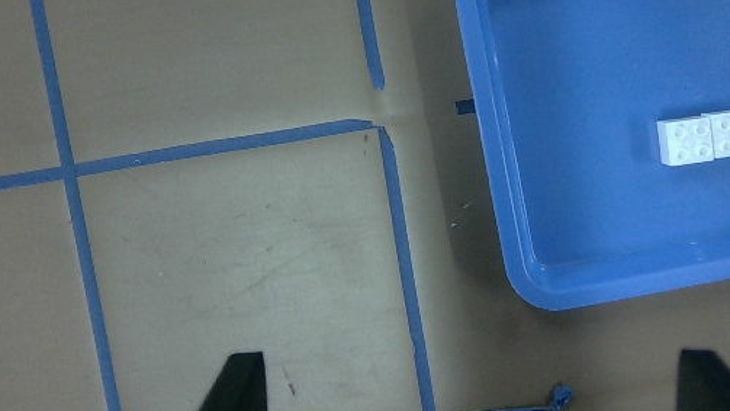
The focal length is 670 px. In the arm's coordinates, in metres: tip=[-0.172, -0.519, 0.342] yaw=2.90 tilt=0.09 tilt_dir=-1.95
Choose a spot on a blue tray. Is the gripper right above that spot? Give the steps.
Blue tray: pixel (604, 29)
Spot straight below the gripper: (438, 181)
Offset right in the picture ≈ 0.127 m
Offset up in the picture ≈ 0.113 m
Picture right, in the arm's axes = (cos(yaw), sin(yaw)) = (cos(2.90), sin(2.90)) = (-0.971, 0.239)
Picture up, in the arm's axes = (-sin(yaw), cos(yaw)) = (-0.239, -0.971)
Move = offset right × picture right + offset up × picture up = 0.127 × (-0.971, 0.239) + 0.113 × (-0.239, -0.971) = (-0.150, -0.079) m
New position = tip + move = (-0.172, -0.519) + (-0.150, -0.079) = (-0.322, -0.598) m
Distance to move = √((-0.150)² + (-0.079)²) = 0.170 m
Lined up (within 0.02 m)? 0.170 ≥ 0.02, so no
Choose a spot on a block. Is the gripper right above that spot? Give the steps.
Block: pixel (685, 138)
Spot straight below the gripper: (438, 181)
Offset right in the picture ≈ 0.181 m
Offset up in the picture ≈ 0.030 m
Picture right, in the arm's axes = (cos(yaw), sin(yaw)) = (cos(2.90), sin(2.90)) = (-0.971, 0.239)
Picture up, in the arm's axes = (-sin(yaw), cos(yaw)) = (-0.239, -0.971)
Move = offset right × picture right + offset up × picture up = 0.181 × (-0.971, 0.239) + 0.030 × (-0.239, -0.971) = (-0.183, 0.014) m
New position = tip + move = (-0.172, -0.519) + (-0.183, 0.014) = (-0.355, -0.505) m
Distance to move = √((-0.183)² + 0.014²) = 0.184 m
Lined up (within 0.02 m)? 0.184 ≥ 0.02, so no
